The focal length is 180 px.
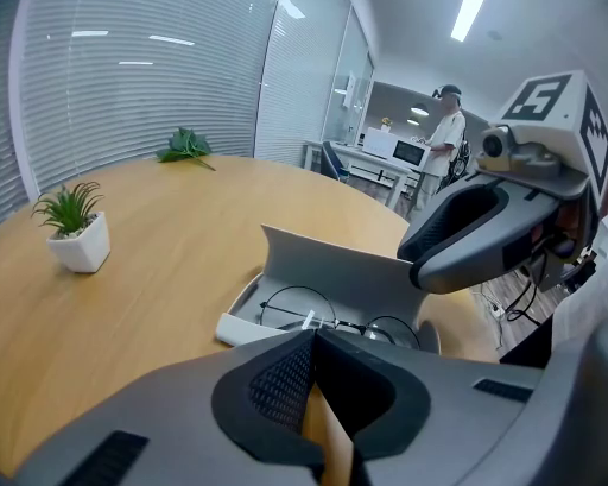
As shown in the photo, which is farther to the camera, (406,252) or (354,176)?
(354,176)

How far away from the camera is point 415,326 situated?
0.459 feet

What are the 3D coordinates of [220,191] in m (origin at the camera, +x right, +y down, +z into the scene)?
(-0.167, -0.102, 0.335)

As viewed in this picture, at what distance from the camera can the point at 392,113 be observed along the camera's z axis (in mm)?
3585

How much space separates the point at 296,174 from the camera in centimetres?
53.8

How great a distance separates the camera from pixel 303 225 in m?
0.28

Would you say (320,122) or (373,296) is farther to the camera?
(320,122)

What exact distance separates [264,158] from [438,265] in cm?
143.5

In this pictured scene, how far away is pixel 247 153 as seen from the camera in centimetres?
113.1

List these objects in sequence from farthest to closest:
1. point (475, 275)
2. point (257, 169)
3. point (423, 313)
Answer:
point (257, 169) → point (423, 313) → point (475, 275)

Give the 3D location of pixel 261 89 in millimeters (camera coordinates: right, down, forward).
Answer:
(-288, -1014, 967)

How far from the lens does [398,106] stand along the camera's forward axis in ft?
11.31

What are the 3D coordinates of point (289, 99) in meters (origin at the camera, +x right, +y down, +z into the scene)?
(-0.131, -1.170, 1.235)

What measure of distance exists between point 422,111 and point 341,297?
17.681 ft

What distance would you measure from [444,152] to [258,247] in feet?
6.65

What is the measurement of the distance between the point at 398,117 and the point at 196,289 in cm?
527.8

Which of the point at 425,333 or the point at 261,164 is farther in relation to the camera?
the point at 261,164

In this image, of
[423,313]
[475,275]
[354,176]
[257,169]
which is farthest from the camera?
[354,176]

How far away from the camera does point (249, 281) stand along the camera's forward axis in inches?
6.67

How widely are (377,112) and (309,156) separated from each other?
11.362 feet

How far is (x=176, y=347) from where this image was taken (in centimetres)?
10.3

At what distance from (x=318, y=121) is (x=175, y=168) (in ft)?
6.14

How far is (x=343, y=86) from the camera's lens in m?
1.91
